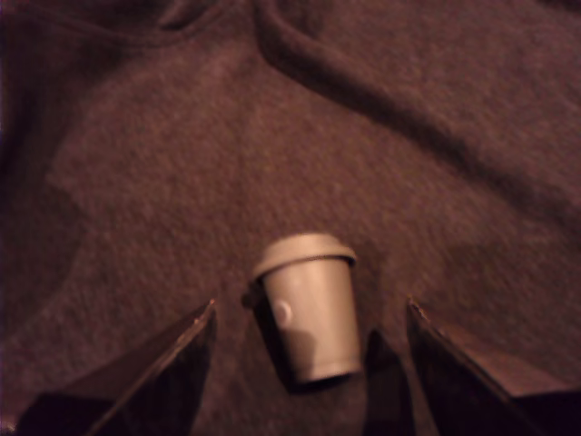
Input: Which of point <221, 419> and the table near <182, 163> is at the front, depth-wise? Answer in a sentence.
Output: In the depth comparison of point <221, 419> and the table near <182, 163>, the closer one is point <221, 419>.
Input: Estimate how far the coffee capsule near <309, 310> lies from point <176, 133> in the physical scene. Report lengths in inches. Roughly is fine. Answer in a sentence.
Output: The 3D distance between point <176, 133> and the coffee capsule near <309, 310> comes to 4 in.
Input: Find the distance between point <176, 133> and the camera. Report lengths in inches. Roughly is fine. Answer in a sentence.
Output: Point <176, 133> has a depth from the camera of 8 in.
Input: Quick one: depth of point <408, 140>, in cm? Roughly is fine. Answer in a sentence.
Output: The z-distance from the camera to point <408, 140> is 20 cm.
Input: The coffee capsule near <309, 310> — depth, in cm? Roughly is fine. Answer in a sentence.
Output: From the lens, the coffee capsule near <309, 310> is about 12 cm away.
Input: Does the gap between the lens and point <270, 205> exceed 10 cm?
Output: Yes.
